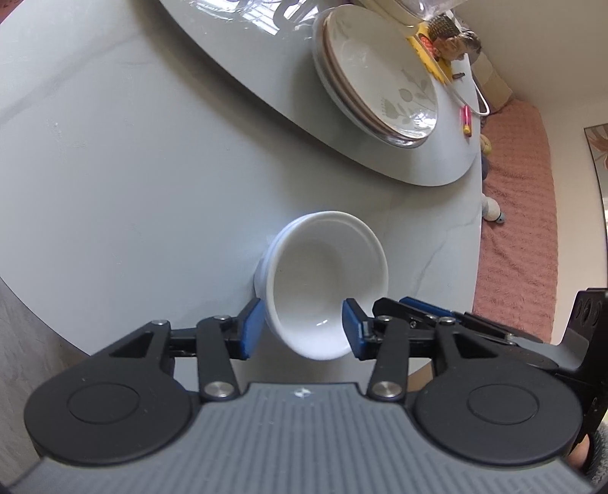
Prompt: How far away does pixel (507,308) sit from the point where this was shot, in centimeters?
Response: 109.0 centimeters.

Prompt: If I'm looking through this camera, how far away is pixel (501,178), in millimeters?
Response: 1305 millimeters.

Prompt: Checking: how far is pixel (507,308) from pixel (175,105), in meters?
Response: 1.470 meters.

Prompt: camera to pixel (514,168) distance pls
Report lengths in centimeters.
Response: 128.0 centimeters.

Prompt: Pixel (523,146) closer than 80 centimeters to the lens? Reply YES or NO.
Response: NO.

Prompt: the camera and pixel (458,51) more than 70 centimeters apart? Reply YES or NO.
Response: NO.

